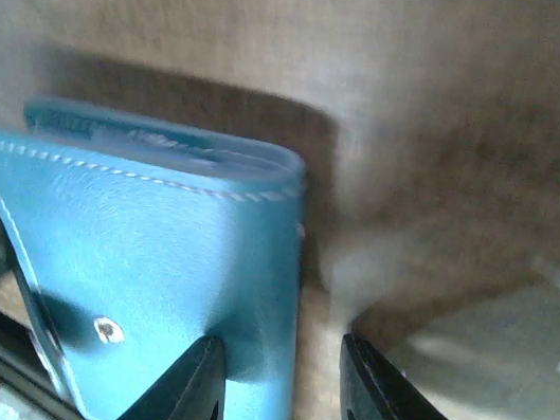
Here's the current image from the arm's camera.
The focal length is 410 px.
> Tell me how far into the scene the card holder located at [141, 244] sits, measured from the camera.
approximately 3.4 inches
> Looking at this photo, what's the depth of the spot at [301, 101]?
approximately 2.8 inches
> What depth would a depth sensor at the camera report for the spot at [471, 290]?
approximately 2.9 inches
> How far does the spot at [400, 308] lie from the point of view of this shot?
approximately 3.3 inches
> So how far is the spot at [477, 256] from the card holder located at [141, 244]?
approximately 2.5 inches
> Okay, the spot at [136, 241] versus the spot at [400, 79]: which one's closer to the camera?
the spot at [400, 79]
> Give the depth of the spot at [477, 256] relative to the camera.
approximately 2.8 inches
